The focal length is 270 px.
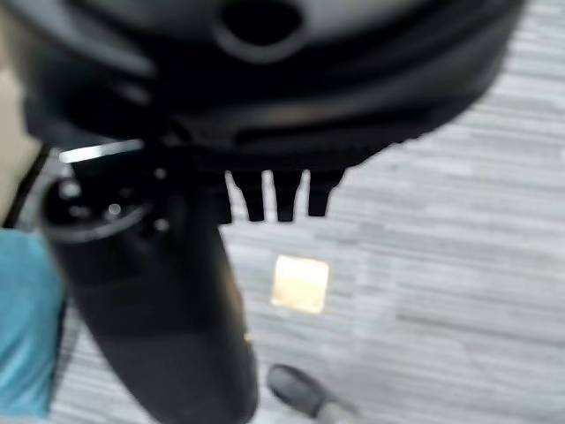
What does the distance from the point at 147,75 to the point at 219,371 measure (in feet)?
0.300

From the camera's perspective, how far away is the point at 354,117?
62 mm

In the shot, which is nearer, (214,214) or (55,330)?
(214,214)

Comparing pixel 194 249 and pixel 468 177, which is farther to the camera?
pixel 468 177

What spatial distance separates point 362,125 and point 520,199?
2.598 feet

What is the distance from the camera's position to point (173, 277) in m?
0.070

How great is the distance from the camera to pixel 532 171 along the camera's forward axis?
0.647 m

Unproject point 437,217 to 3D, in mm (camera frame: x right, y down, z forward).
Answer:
(377, -7, 643)

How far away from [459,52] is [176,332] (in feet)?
0.317

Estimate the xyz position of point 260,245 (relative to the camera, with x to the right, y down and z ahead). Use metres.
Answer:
(-0.054, 0.063, 0.689)

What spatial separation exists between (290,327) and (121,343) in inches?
22.97

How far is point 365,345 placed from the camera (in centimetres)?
58.0

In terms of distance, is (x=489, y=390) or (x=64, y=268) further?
(x=489, y=390)

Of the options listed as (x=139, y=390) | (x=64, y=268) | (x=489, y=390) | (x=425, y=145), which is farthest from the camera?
(x=425, y=145)

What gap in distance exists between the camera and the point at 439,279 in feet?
1.971

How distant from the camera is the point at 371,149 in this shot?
7.5 cm

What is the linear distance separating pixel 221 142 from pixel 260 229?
640 millimetres

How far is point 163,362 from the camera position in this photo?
0.266 feet

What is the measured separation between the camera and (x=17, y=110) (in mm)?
615

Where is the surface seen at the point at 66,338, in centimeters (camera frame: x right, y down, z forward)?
(-53.3, 29.3, 65.7)

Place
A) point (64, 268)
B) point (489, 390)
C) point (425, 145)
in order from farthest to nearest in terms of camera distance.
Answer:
1. point (425, 145)
2. point (489, 390)
3. point (64, 268)

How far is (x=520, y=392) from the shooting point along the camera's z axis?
52.1cm

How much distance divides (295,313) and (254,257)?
16.9 centimetres
